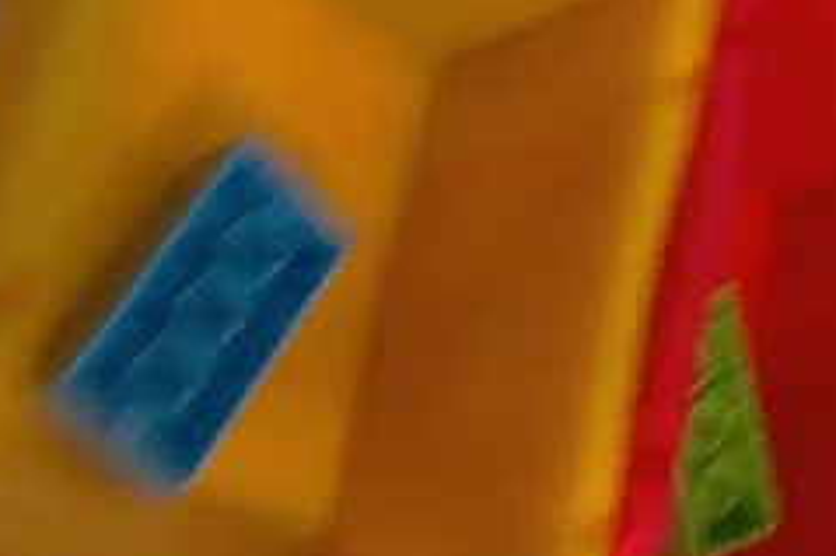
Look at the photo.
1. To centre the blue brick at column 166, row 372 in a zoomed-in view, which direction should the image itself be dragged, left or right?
Right
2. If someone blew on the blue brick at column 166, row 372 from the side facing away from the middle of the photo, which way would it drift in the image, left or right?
Right
